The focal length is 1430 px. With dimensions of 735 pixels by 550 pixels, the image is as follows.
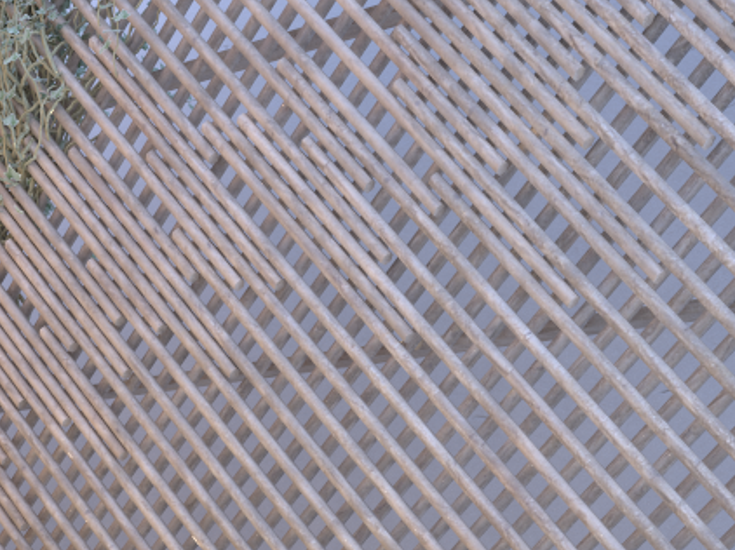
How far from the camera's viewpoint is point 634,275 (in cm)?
355

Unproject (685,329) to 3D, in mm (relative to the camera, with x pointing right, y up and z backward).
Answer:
(684, -119, -3456)

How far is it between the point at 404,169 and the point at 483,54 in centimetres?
28

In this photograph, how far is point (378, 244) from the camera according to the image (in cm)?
394

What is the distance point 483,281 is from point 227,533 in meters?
0.89

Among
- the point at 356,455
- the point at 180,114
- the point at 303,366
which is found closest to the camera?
the point at 356,455

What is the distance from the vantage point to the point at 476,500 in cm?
361

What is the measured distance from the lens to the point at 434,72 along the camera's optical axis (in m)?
3.96

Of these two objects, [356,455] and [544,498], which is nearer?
[544,498]

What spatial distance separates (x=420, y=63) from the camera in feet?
13.1

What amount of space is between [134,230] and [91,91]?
1.54 ft

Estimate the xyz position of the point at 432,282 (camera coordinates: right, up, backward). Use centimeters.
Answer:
(16, -2, -382)

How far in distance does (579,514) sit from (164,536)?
47.8 inches

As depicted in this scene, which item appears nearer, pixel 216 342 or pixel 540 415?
pixel 540 415

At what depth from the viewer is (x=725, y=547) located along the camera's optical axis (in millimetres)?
3272

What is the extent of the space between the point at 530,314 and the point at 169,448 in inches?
57.9

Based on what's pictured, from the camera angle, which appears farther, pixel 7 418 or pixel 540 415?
pixel 7 418

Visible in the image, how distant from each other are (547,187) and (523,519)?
0.71 m

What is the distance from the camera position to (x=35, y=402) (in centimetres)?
444

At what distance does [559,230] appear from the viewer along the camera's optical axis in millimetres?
5136

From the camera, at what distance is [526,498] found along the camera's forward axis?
11.6 feet

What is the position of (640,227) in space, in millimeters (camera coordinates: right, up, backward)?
(588, 81, -3576)

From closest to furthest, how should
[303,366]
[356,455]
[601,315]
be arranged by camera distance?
[601,315]
[356,455]
[303,366]
